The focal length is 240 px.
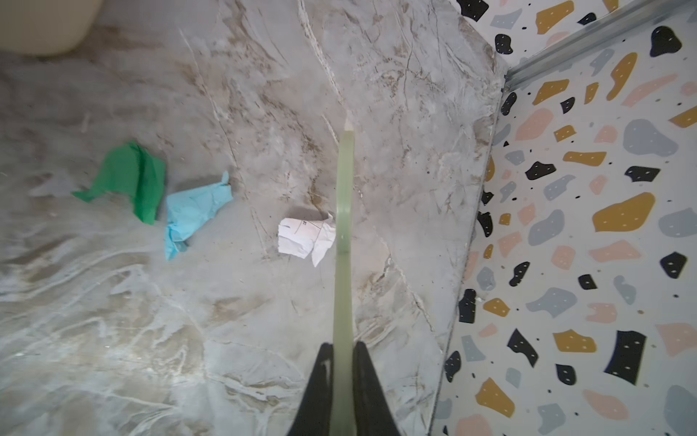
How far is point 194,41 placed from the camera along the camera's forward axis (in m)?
0.25

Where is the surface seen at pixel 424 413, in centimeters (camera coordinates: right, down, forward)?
(12.0, 27.2, 36.0)

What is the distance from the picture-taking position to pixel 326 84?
0.31 m

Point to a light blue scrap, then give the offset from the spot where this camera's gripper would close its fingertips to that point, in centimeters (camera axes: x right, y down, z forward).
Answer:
(196,211), offset (-13.2, -5.5, 12.9)

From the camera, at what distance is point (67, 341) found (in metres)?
0.20

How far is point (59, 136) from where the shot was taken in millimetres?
204

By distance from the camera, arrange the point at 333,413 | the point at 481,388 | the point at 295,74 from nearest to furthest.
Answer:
1. the point at 333,413
2. the point at 295,74
3. the point at 481,388

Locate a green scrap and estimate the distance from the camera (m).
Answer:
(128, 177), 0.205 m

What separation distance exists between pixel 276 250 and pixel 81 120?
20.0cm

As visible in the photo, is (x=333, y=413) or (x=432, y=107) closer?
(x=333, y=413)

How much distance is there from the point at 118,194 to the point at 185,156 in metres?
0.06

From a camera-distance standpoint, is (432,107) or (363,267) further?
(432,107)

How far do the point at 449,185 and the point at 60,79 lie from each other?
452 mm

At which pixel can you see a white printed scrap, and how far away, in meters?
(305,238), 0.269 meters

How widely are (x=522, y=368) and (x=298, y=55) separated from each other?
49.6 centimetres

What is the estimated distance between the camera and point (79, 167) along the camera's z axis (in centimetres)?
20.9

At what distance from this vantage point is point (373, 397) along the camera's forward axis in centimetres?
6.8

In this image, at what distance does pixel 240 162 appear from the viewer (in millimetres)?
263

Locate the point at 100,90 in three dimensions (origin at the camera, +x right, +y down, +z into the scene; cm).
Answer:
(-21.4, -10.4, 21.6)

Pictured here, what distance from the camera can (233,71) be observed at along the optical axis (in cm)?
26.2
